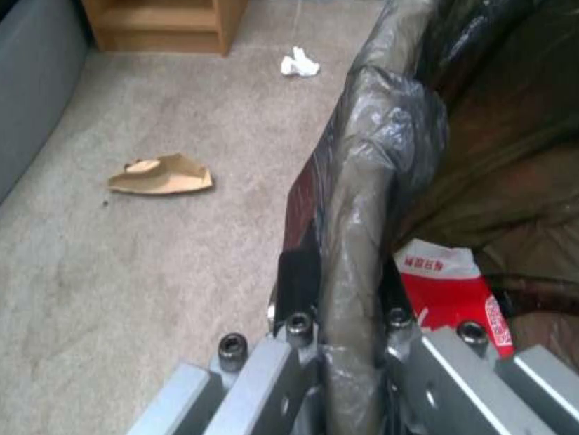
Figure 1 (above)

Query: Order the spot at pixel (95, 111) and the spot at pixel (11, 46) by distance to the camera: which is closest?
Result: The spot at pixel (11, 46)
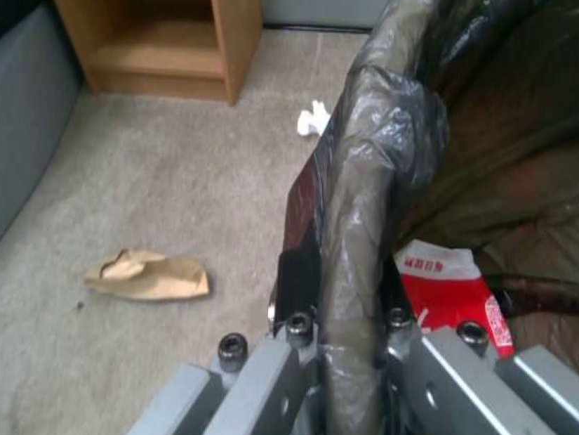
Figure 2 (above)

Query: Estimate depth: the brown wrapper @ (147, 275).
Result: 0.604 m
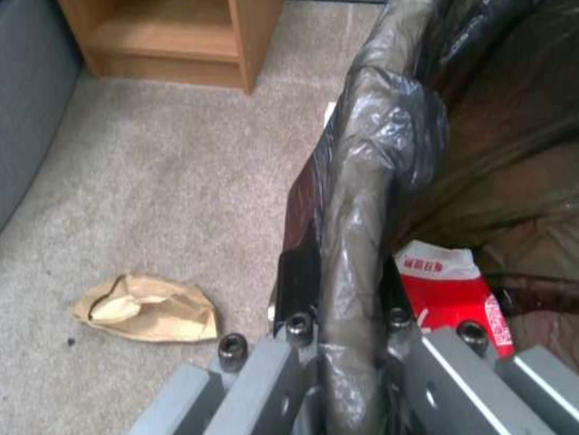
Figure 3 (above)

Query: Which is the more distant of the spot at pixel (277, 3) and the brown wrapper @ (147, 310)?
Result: The spot at pixel (277, 3)
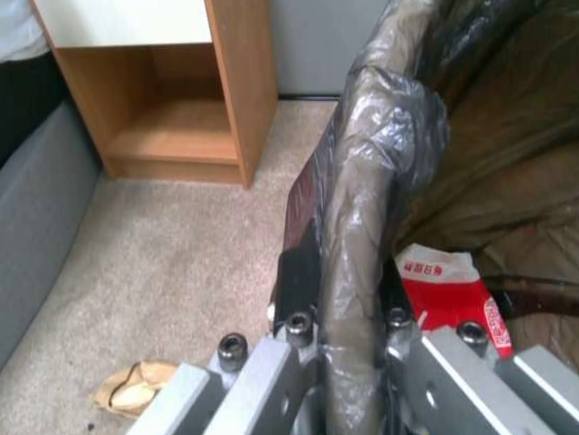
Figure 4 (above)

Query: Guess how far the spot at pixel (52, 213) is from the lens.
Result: 0.784 m
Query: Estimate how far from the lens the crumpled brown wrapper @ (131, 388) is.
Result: 0.559 m
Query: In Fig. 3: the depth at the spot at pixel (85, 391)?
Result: 0.506 m
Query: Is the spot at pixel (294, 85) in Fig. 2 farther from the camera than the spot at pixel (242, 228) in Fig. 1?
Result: Yes
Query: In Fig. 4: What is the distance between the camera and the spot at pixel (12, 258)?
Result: 0.690 m
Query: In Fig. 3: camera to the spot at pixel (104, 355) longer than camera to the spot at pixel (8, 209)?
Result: No
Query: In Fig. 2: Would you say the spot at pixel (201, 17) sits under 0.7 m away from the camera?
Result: No
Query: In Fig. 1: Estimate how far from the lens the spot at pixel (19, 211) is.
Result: 0.756 m
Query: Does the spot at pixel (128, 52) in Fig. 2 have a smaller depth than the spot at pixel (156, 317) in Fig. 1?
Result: No
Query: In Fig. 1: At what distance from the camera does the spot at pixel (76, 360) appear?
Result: 0.577 m
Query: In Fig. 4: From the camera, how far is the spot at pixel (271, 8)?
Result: 0.933 m
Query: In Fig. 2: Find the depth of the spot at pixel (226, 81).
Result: 0.873 m
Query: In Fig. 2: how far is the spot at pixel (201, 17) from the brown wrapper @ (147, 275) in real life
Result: 0.669 m
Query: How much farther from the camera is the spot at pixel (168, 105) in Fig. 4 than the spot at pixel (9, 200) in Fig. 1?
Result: 0.251 m
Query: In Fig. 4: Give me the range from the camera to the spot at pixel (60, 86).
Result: 0.823 m
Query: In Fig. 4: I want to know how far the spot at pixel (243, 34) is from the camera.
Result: 0.783 m
